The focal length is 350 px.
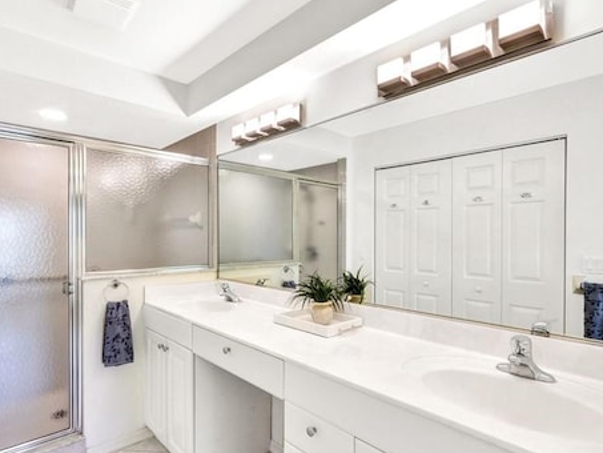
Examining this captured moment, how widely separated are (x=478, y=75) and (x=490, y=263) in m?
0.67

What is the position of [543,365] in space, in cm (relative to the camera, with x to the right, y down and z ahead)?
(76, 44, 115)

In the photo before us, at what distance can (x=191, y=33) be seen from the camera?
1677 mm

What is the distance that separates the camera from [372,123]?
1.64 meters

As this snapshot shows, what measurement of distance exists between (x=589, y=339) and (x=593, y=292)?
0.14m

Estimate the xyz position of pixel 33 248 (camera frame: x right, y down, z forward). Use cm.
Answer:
(-149, 12, 181)

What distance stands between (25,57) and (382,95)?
1.62 metres

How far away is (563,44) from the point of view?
115 centimetres

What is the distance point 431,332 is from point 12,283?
2.09m

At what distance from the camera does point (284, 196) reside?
2.20 metres

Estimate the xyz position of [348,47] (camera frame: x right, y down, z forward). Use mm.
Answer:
(186, -743, 1515)

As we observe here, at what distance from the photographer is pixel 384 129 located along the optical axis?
63.4 inches

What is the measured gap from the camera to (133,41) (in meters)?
1.70

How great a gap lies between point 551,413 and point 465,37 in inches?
47.6

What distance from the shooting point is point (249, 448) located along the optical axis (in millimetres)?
1928

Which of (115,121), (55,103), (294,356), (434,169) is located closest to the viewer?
(294,356)

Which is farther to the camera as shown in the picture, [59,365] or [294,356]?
[59,365]

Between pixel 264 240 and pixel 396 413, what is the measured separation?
1558 mm

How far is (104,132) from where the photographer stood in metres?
2.17

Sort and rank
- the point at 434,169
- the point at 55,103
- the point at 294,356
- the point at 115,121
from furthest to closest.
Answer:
the point at 115,121 → the point at 55,103 → the point at 434,169 → the point at 294,356

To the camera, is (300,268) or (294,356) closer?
(294,356)

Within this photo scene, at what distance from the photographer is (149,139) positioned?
2451 millimetres

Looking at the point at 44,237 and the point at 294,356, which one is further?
the point at 44,237
